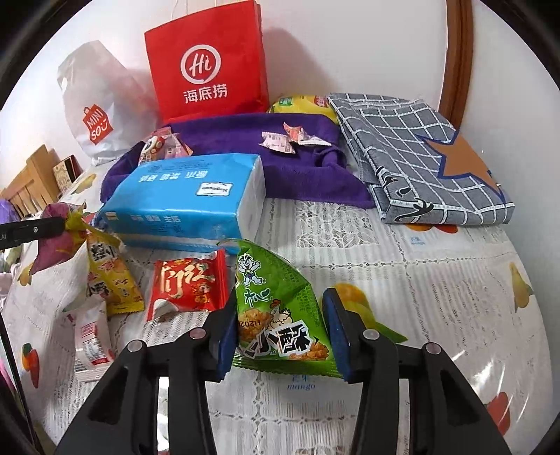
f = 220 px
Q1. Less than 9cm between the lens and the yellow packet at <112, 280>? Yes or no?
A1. no

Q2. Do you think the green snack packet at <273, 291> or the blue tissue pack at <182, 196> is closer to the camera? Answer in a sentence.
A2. Depth-wise, of the green snack packet at <273, 291> and the blue tissue pack at <182, 196>, the nearer is the green snack packet.

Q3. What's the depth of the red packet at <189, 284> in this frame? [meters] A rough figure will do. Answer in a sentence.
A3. The red packet at <189, 284> lies at roughly 0.14m from the camera.

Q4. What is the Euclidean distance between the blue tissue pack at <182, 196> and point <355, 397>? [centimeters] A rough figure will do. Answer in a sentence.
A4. A string stretched from the blue tissue pack at <182, 196> to point <355, 397> would measure 19cm.

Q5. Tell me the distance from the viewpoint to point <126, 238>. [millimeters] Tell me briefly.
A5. Point <126, 238> appears at a camera distance of 184mm.

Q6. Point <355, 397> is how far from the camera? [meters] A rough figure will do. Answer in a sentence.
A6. From where the picture was taken, point <355, 397> is about 0.10m away.

